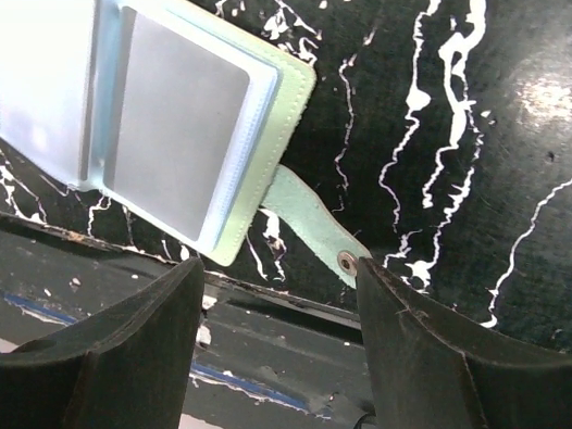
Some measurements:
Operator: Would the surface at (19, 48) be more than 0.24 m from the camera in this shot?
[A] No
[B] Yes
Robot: A
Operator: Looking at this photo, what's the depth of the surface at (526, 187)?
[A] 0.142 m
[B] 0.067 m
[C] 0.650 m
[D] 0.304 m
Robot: A
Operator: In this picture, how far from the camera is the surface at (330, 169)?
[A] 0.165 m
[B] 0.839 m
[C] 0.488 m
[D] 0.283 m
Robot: A
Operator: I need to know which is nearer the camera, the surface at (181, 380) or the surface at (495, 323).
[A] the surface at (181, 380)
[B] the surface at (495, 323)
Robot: A
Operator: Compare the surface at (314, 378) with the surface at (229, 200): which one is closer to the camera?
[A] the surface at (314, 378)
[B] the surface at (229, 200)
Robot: B
